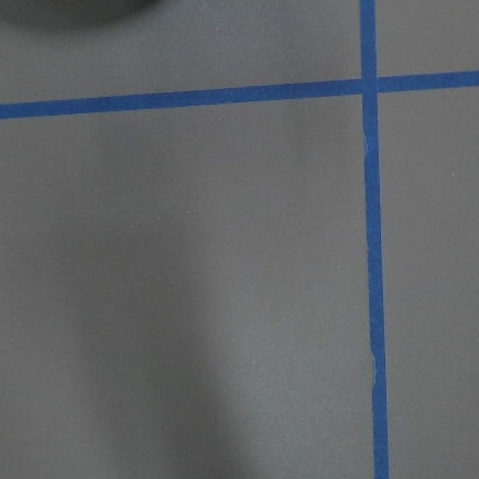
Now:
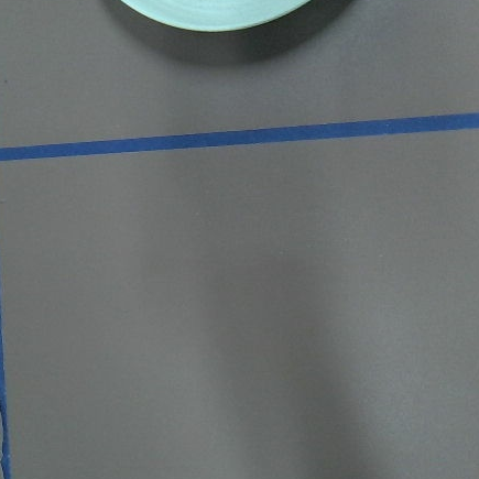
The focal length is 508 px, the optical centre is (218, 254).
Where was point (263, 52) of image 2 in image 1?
[103, 16]
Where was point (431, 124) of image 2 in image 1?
[273, 93]
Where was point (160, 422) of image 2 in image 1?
[10, 414]
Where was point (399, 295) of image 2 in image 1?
[249, 265]
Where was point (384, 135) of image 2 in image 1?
[229, 104]
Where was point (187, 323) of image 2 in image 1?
[35, 305]
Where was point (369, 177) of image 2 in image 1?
[216, 147]
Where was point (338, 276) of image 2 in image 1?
[190, 249]
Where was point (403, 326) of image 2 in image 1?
[255, 296]
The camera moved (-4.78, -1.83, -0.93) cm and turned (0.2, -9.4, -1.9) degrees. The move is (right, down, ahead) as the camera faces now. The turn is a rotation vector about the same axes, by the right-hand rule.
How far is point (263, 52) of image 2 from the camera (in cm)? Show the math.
Same point in image 1: (103, 16)
Lens distortion: small
Without the rotation = (103, 16) rotated by (-0.2, 9.4, 1.9) degrees = (196, 21)
Disparity in x = 196 - 263 = -67 px
Pixels from centre = 196 - 218 = -22 px
Depth = (focal length * move right - pixels from centre * move ahead) / disparity = (508 * (-4.78) - (-22) * (-0.93)) / (-67) = (-2428.24 - 20.46) / (-67) = -2448.7 / (-67) = 36.5 cm
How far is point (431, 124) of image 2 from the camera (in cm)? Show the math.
Same point in image 1: (273, 93)
Lens distortion: small
Without the rotation = (273, 93) rotated by (-0.2, 9.4, 1.9) degrees = (365, 93)
Disparity in x = 365 - 431 = -66 px
Pixels from centre = 365 - 218 = 147 px
Depth = (focal length * move right - pixels from centre * move ahead) / disparity = (508 * (-4.78) - 147 * (-0.93)) / (-66) = (-2428.24 - (-136.71)) / (-66) = -2291.53 / (-66) = 34.7 cm
